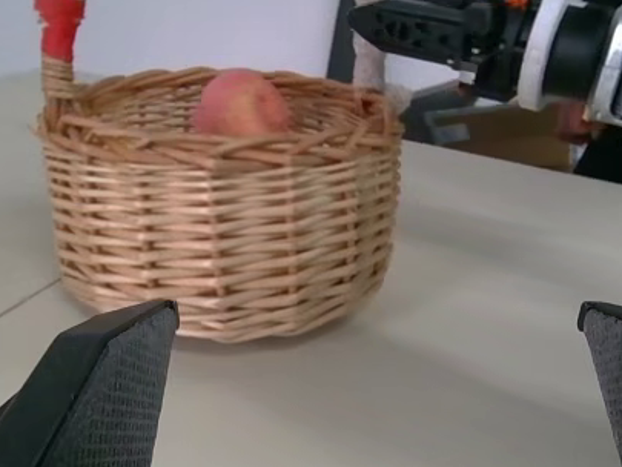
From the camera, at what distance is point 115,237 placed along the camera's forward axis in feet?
0.91

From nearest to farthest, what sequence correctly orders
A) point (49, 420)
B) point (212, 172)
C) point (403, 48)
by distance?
1. point (49, 420)
2. point (212, 172)
3. point (403, 48)

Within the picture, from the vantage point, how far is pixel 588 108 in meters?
0.30

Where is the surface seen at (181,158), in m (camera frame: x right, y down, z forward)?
(-0.053, -0.031, 0.257)

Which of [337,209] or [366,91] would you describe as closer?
[337,209]

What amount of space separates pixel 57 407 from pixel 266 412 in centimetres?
21.0

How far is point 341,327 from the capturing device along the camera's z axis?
0.33m

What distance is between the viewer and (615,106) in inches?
11.50

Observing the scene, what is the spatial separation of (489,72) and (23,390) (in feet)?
0.96

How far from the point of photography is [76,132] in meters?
0.28

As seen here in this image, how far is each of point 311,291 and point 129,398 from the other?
0.22 m

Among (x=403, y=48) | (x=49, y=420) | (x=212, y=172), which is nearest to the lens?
(x=49, y=420)

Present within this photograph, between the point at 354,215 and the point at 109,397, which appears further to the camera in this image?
the point at 354,215

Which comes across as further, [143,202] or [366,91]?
[366,91]

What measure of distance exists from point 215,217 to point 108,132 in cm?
5.8

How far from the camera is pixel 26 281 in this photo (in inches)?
13.69

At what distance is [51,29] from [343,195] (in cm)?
14.8

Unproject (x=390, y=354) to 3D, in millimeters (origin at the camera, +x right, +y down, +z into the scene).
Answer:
(42, 63, 311)

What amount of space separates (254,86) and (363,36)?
7.4cm

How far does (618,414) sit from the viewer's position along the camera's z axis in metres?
0.09

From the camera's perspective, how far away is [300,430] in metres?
0.26

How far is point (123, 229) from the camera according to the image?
273 mm

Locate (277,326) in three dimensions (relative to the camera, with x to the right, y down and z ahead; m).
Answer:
(-0.016, 0.045, 0.291)
